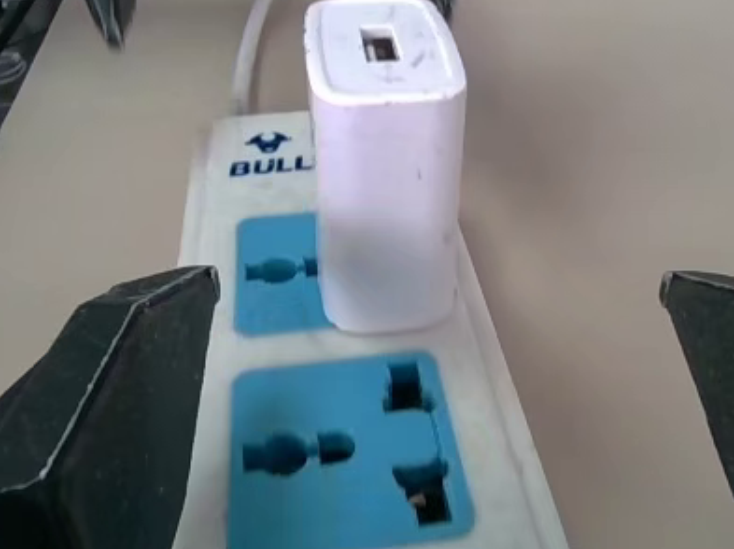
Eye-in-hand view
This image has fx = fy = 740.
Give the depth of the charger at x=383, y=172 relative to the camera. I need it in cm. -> 12.0 cm
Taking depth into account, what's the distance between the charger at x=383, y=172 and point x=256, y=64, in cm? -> 18.1 cm
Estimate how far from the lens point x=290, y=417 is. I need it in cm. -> 12.7 cm
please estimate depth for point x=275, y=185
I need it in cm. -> 17.3 cm
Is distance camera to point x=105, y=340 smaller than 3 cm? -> no
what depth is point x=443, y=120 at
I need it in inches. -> 4.6 in
